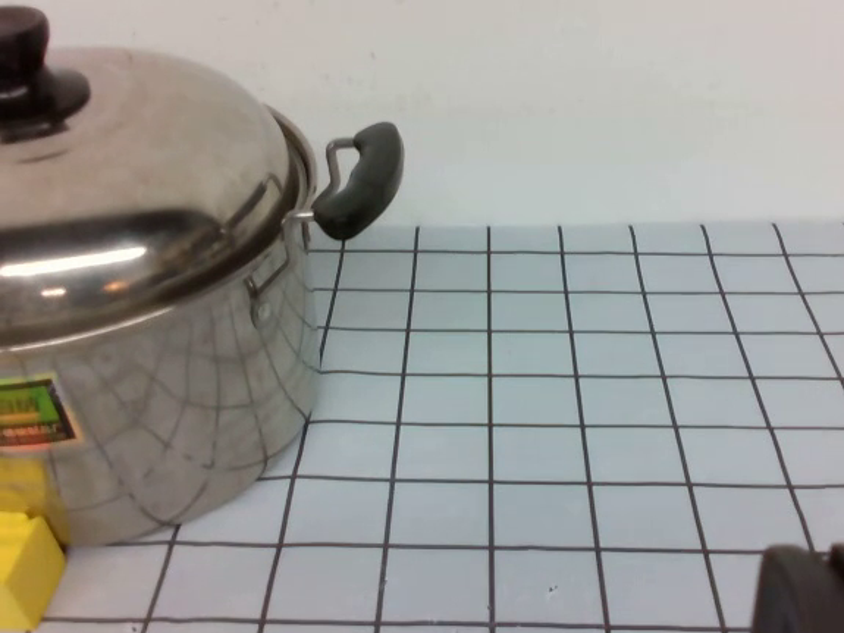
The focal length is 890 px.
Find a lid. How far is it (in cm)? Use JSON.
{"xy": [148, 176], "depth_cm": 33.9}
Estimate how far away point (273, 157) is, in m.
0.381
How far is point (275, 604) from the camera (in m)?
0.386
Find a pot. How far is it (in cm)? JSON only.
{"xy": [162, 212], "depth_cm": 33.2}
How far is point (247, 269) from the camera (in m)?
0.350
